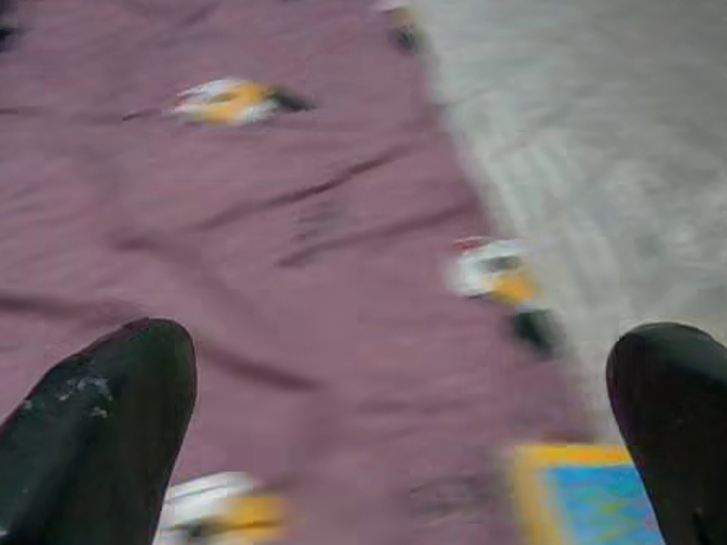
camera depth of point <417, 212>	0.58 m
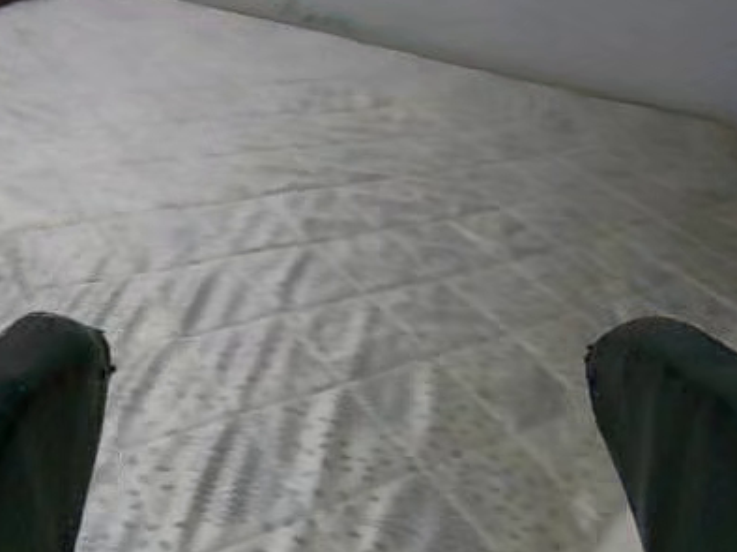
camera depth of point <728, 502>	0.08 m
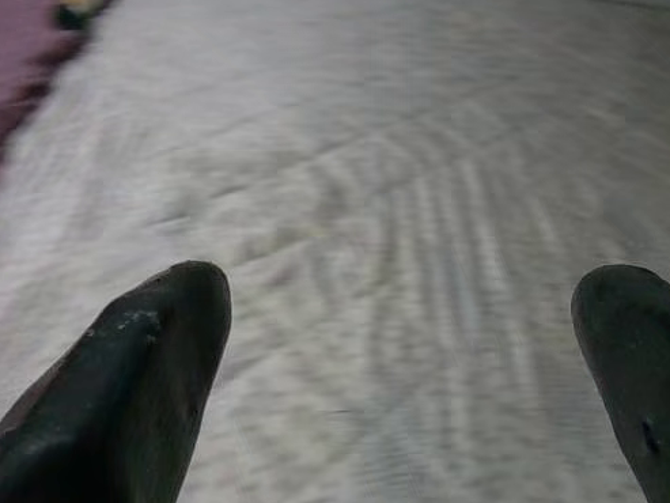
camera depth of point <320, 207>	0.58 m
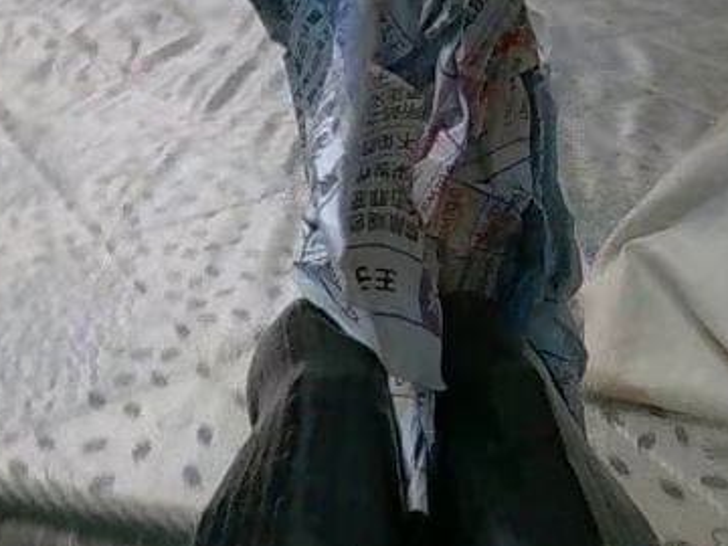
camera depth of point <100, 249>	0.37 m
